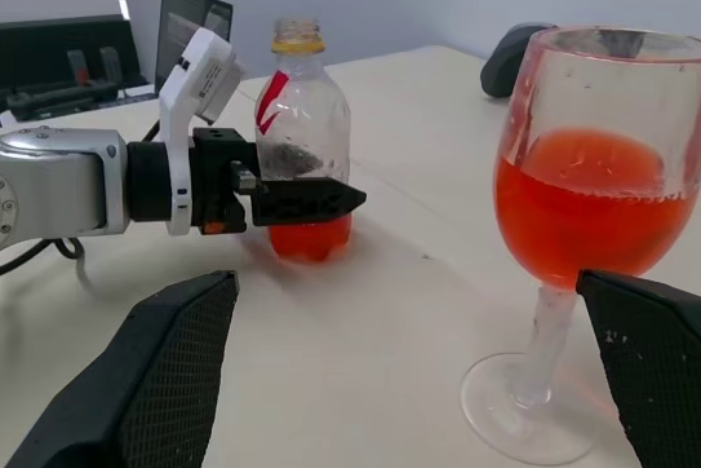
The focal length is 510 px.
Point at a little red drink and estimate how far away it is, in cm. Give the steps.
Location: (306, 239)
Endpoints: (273, 247), (349, 236)
Apparent size = sqrt((349 - 273)**2 + (247 - 236)**2) = 77 px
Actual size ~ 5.6 cm
Distance from the camera = focal length * actual size / apparent size = 510 * 5.6 / 77 = 37.1 cm
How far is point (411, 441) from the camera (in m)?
0.247
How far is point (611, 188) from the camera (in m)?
0.164
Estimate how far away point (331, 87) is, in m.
0.320
